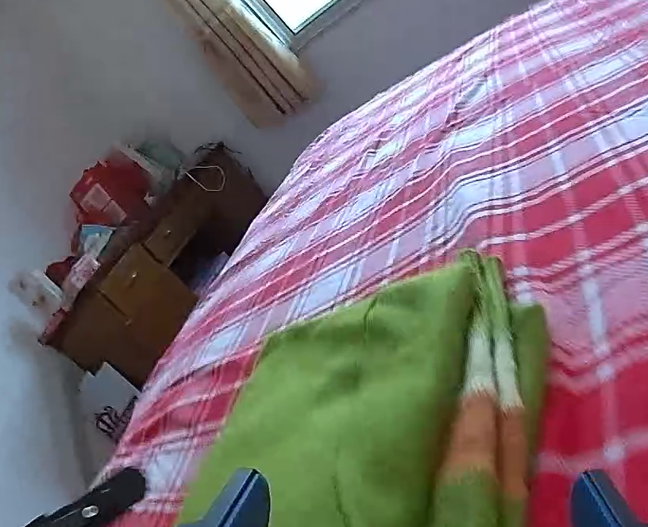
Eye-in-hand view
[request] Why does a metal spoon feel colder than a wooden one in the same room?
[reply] Metal conducts heat away from your hand faster than wood does.
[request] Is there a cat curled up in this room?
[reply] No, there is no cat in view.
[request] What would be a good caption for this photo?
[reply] Folded green cloth on a plaid bed
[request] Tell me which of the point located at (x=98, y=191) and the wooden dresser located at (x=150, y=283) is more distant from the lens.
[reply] The point located at (x=98, y=191).
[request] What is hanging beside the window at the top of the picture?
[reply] A beige curtain
